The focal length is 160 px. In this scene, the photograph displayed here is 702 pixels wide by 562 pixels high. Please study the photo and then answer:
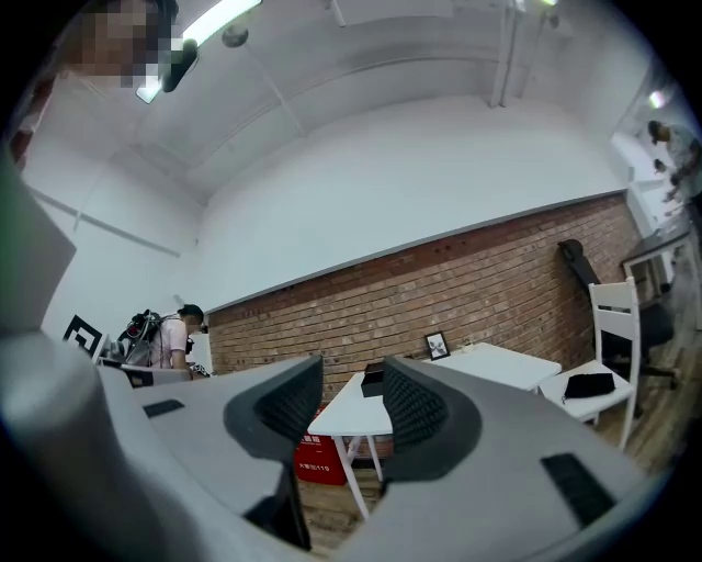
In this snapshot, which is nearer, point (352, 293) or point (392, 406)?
point (392, 406)

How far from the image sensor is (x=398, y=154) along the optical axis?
43.28 inches

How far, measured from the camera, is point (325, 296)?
3.762 ft

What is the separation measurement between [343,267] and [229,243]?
1255 mm

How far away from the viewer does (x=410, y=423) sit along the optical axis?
6.4cm

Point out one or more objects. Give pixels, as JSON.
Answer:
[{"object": "box", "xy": [374, 379]}]

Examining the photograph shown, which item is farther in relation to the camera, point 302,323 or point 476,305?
point 302,323

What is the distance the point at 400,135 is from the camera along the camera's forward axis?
1.15m

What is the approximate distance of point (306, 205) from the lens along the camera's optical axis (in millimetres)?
1213

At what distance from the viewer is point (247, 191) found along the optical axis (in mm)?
1556

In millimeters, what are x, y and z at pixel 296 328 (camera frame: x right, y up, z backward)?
(-406, -372, -1153)

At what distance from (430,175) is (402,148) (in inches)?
14.79

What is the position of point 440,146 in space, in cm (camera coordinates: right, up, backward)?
(70.5, 105.0, -101.5)

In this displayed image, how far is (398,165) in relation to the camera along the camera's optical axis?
3.518 ft

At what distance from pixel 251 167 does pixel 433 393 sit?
101.42 inches

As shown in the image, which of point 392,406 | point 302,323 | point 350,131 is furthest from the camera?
point 350,131

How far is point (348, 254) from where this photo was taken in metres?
1.01

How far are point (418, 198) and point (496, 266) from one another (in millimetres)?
669
